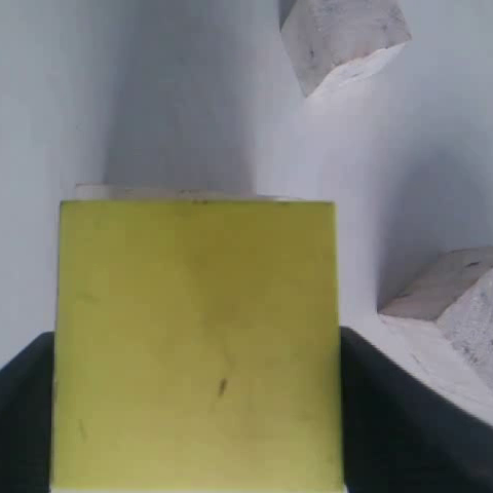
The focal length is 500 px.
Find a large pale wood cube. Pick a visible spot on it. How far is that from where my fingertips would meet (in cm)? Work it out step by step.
Where the fingertips would meet: pixel (195, 369), depth ≈ 12.0 cm
Large pale wood cube: pixel (456, 315), depth ≈ 21.2 cm
Forward = object depth − fingertip depth = 21.2 − 12.0 = 9.2 cm
Right of the fingertips ≈ 10.9 cm
Down from the fingertips ≈ 0.3 cm
Straight-line distance = √(forward² + right² + down²) = √(9.2² + 10.9² + 0.3²) = 14.3 cm
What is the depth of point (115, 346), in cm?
9.8
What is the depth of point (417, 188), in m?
0.271
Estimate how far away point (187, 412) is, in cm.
8.2
